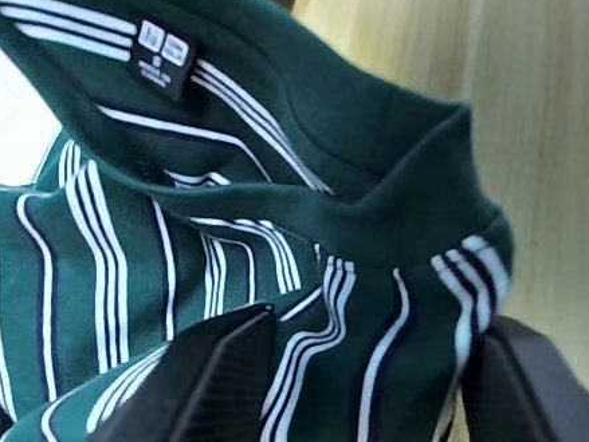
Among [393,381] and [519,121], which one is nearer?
[393,381]

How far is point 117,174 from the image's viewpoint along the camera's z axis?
142 millimetres

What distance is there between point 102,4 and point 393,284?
0.095m

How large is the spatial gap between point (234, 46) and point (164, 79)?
0.030 meters

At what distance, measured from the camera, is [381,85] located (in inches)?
2.97

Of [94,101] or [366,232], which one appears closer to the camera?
[366,232]

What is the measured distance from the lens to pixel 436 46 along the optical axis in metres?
0.164

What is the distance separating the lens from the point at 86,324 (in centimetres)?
14.2

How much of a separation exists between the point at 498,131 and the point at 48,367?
0.165m

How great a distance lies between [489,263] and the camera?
76 mm

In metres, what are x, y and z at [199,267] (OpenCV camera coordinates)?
(-0.032, 0.016, 0.144)

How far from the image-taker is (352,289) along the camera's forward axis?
9.7 centimetres

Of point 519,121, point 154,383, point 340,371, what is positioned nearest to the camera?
point 154,383

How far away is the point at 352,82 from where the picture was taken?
7.9cm

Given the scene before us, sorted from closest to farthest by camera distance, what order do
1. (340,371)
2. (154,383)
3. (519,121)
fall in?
1. (154,383)
2. (340,371)
3. (519,121)

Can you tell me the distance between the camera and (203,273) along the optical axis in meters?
0.143

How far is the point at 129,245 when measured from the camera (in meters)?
0.150

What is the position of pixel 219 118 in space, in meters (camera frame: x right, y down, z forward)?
(-0.020, -0.028, 0.121)

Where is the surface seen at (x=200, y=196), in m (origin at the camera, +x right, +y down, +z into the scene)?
(-0.029, -0.007, 0.134)

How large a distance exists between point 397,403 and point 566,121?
10.0 cm

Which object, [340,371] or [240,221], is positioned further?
[240,221]

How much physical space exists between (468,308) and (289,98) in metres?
0.058

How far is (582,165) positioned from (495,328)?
0.224 ft
